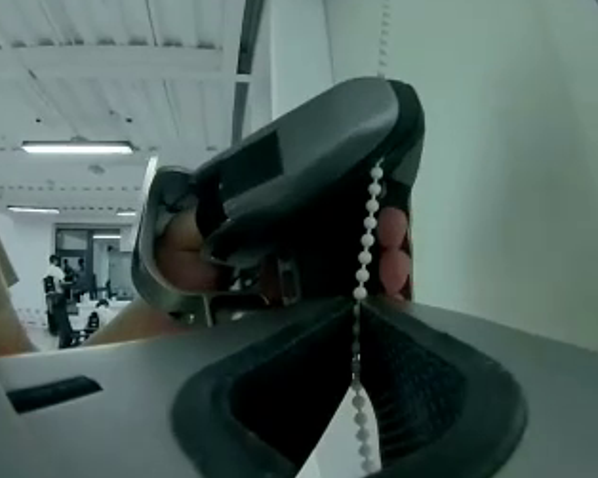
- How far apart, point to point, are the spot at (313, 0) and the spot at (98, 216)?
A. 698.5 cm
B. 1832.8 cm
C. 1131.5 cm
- A
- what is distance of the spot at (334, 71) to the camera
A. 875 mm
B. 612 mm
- A
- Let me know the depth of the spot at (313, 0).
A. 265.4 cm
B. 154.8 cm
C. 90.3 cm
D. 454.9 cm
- C
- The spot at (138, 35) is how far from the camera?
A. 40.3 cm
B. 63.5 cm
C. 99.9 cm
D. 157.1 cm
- D
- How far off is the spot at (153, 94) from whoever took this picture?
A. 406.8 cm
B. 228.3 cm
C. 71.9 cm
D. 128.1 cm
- B
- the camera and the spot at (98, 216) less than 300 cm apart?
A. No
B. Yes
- A
